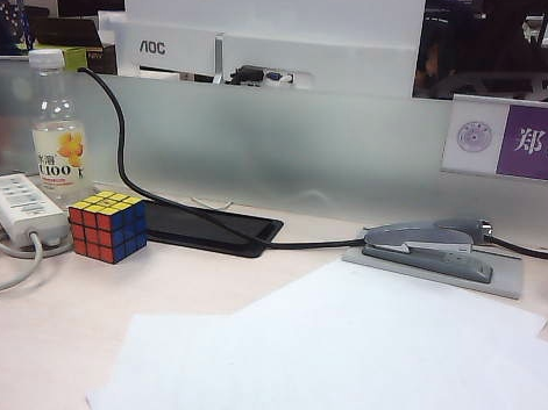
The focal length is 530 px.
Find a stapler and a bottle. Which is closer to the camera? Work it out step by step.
Stapler: at (429, 245), depth ≈ 56.7 cm
Bottle: at (57, 129), depth ≈ 67.3 cm
Comparison: 56.7 < 67.3
Closer: stapler
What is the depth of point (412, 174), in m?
0.652
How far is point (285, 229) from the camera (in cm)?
67.4
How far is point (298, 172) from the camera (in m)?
0.707
